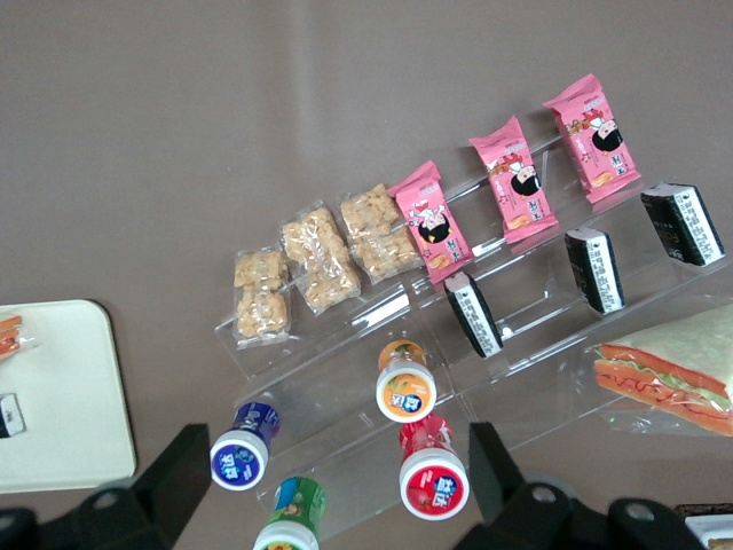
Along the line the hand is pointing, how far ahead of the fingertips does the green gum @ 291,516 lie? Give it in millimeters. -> About 206 millimeters along the axis.
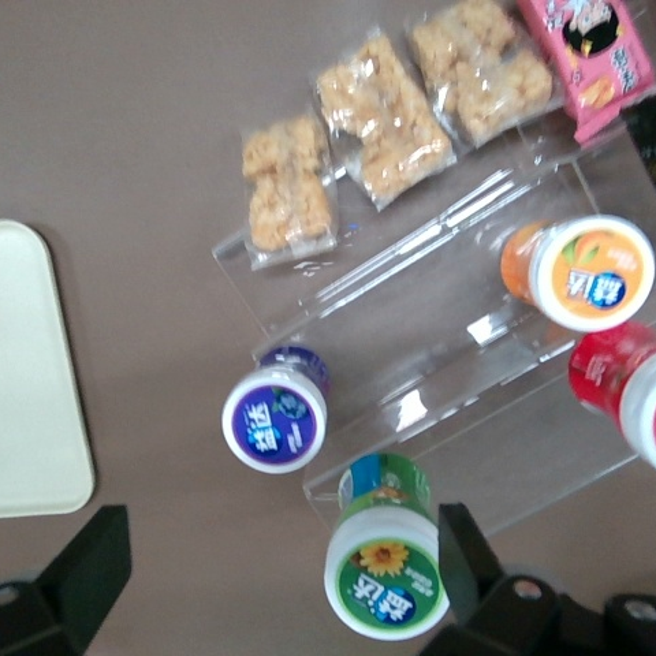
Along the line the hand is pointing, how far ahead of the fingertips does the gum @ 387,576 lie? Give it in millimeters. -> About 58 millimeters along the axis.
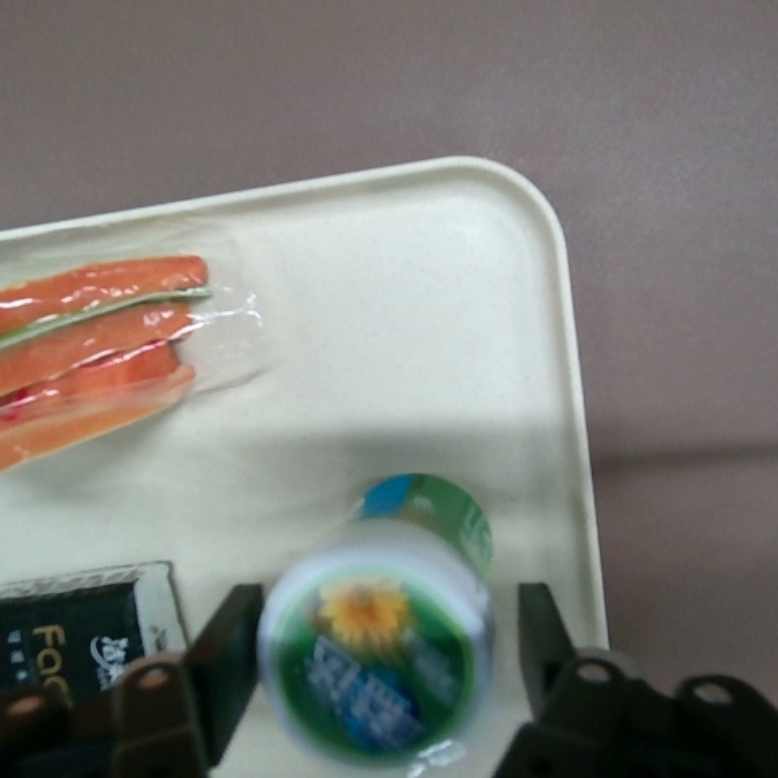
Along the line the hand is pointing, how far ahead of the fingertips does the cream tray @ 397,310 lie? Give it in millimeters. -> About 70 millimeters along the axis.
